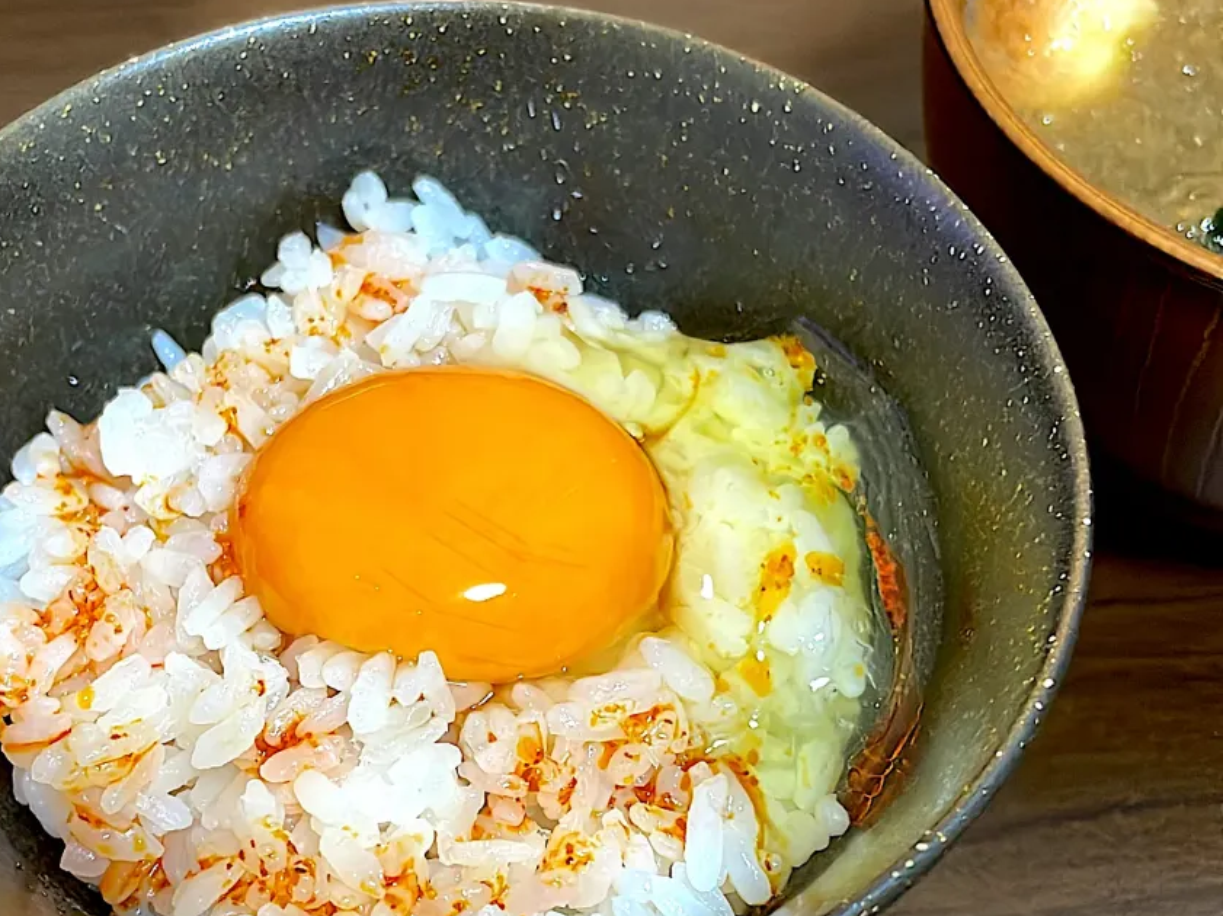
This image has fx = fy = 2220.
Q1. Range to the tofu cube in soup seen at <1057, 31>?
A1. ~24.7 cm

